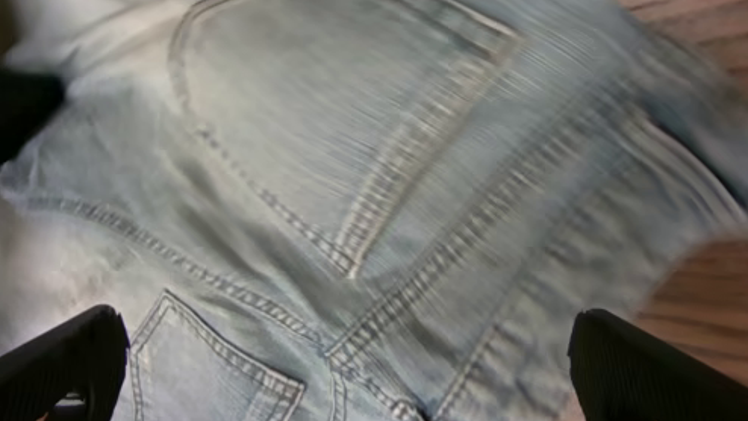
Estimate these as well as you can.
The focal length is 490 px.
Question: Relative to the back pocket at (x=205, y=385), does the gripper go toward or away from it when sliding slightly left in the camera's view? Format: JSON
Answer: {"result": "toward"}

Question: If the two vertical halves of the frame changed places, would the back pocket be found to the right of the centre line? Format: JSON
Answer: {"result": "yes"}

